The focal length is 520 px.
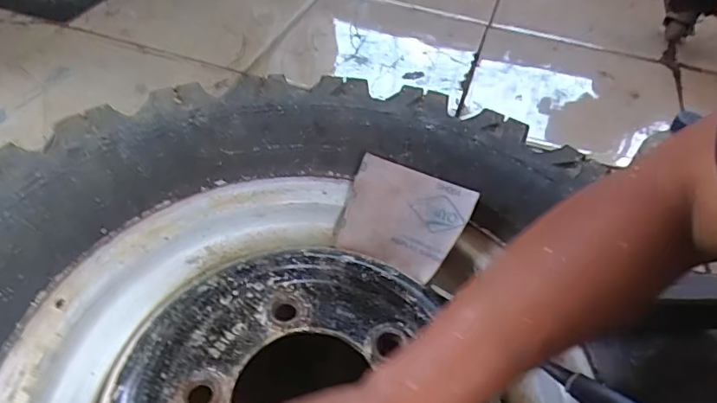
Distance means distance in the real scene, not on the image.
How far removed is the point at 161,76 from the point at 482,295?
85.2cm

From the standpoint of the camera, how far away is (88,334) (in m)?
0.436

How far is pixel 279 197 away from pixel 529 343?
0.300 m

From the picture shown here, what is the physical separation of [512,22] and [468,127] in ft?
2.585

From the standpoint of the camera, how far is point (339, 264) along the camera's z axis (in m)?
0.482

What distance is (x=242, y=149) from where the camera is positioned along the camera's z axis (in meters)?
0.536

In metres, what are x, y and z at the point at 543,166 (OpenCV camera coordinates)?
(0.187, -0.036, 0.531)

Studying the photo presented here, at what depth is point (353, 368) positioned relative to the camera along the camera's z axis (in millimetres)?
438

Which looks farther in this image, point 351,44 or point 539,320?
point 351,44

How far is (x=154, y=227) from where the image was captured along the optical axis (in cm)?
49.1

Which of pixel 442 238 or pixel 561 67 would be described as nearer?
pixel 442 238

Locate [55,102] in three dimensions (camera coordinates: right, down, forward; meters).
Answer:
(-0.534, -0.175, 0.925)

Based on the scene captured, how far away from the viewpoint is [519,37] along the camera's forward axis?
1.266m

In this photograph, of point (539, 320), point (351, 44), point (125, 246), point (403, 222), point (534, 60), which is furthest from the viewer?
point (534, 60)

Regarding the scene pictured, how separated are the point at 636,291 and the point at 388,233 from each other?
260 millimetres

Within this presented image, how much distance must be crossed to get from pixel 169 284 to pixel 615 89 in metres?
1.007

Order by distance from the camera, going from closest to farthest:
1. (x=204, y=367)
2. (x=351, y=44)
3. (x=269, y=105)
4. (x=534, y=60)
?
(x=204, y=367) < (x=269, y=105) < (x=351, y=44) < (x=534, y=60)

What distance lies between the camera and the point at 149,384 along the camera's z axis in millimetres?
395

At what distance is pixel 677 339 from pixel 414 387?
0.226 metres

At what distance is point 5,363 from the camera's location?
0.387m

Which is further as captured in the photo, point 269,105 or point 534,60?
point 534,60

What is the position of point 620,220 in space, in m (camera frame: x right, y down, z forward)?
(0.144, 0.010, 0.288)

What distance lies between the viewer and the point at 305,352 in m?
0.440
